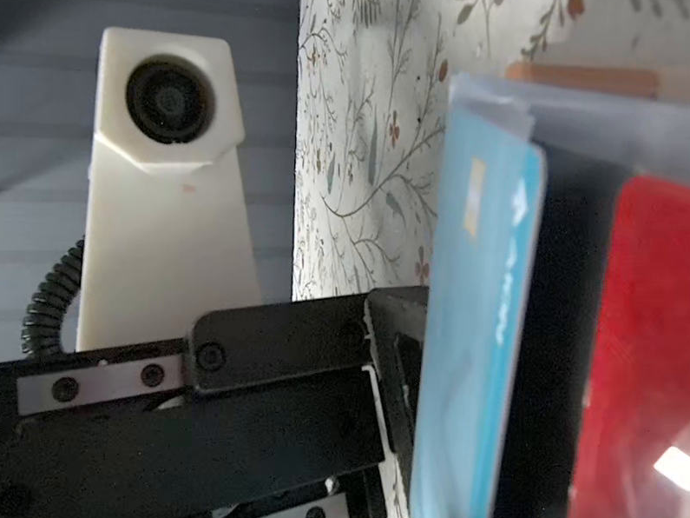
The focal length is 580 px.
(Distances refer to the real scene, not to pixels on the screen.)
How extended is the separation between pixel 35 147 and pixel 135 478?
49.4cm

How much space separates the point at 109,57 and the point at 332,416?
106mm

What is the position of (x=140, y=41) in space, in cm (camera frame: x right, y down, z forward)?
(-5.0, -5.2, 15.9)

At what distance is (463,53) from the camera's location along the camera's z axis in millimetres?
171

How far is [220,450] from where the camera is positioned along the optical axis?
16.1cm

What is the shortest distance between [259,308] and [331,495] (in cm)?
5.7

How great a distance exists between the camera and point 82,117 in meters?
0.57

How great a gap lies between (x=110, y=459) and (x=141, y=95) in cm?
8.6

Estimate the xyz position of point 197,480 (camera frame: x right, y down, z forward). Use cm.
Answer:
(-3.6, 5.3, 15.7)

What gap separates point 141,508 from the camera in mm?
152

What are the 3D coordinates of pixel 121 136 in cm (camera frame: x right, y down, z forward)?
(-5.5, -2.9, 16.2)

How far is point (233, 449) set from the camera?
16.2cm

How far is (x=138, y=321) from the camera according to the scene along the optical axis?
0.18 meters

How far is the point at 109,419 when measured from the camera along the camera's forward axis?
157mm

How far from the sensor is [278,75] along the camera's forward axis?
582 millimetres

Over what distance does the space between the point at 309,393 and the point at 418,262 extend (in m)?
0.07

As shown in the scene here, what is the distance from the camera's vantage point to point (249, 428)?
0.539ft

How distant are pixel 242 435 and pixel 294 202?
47.7cm
